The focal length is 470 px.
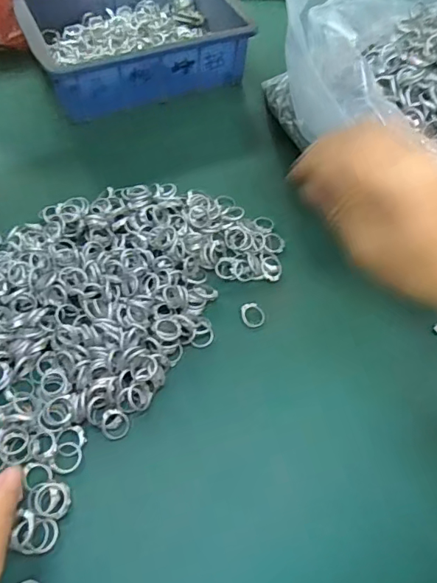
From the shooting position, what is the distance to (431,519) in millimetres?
335

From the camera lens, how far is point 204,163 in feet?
1.760

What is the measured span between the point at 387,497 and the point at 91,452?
0.216 metres

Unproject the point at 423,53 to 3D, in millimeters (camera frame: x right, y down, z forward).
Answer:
(171, -199, 400)

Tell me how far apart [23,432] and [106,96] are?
0.364 m

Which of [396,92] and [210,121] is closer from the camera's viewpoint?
[396,92]

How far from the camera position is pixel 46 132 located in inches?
21.29

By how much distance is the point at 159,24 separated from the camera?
57.0cm

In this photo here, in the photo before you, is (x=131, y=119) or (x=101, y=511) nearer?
(x=101, y=511)

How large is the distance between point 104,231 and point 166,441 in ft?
0.647

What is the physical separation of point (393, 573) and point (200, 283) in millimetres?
256

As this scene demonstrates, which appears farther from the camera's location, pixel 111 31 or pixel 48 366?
pixel 111 31

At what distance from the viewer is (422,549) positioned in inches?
12.87

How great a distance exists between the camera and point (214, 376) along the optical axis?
37.6cm

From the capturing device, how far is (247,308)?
0.404 m

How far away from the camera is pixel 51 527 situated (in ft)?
0.992

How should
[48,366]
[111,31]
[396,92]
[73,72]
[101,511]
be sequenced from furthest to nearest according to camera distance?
1. [111,31]
2. [73,72]
3. [396,92]
4. [48,366]
5. [101,511]

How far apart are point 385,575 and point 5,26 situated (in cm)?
68.0

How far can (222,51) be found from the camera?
21.45 inches

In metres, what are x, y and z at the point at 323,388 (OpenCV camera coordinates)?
(0.083, 0.077, 0.377)

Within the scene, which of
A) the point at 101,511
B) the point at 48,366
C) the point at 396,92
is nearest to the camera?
the point at 101,511

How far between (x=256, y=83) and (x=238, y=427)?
0.438m

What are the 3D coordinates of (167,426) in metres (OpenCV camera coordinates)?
(-0.038, 0.101, 0.353)
